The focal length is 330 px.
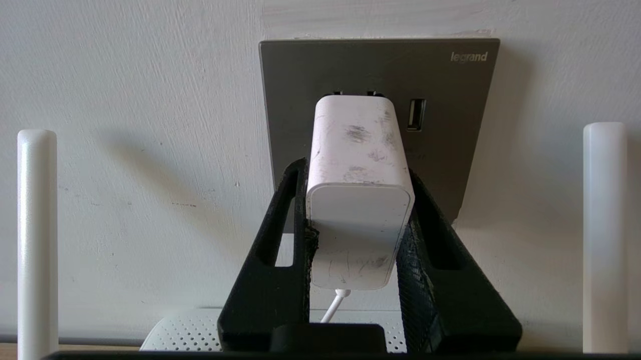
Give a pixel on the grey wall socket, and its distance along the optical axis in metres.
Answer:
(450, 145), 0.130 metres

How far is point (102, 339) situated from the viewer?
0.712ft

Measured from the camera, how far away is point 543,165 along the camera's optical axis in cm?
13.9

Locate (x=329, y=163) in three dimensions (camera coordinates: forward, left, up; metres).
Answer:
(0.091, -0.003, 0.006)

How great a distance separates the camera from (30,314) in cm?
13.3

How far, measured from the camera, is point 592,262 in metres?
0.120

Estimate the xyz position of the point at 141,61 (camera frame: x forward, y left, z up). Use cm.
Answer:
(13.0, 7.1, 4.9)

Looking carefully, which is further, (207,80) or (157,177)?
(157,177)

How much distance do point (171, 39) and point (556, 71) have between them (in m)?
0.146

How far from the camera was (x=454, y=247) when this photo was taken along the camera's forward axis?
8.3 centimetres

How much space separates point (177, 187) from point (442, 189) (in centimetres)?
12.3

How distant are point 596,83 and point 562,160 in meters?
0.032

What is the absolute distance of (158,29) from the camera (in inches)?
4.85

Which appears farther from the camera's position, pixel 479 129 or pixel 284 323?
pixel 479 129

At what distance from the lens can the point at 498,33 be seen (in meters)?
0.115

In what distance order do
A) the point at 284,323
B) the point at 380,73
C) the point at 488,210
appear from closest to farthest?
the point at 284,323
the point at 380,73
the point at 488,210

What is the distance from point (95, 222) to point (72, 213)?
0.039 ft

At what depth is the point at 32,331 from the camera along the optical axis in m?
0.133
